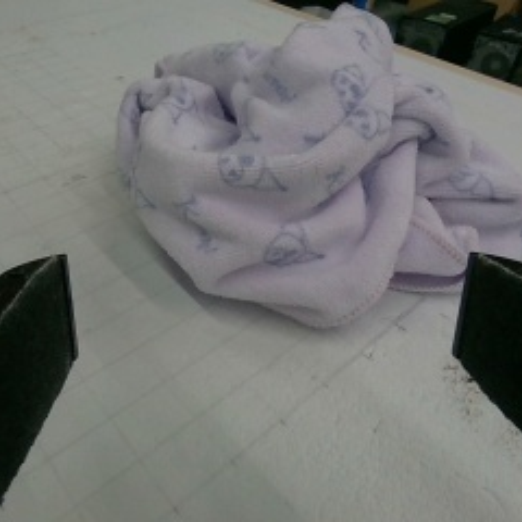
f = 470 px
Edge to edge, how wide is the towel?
About 5.8 in
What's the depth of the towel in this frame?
About 6.9 in
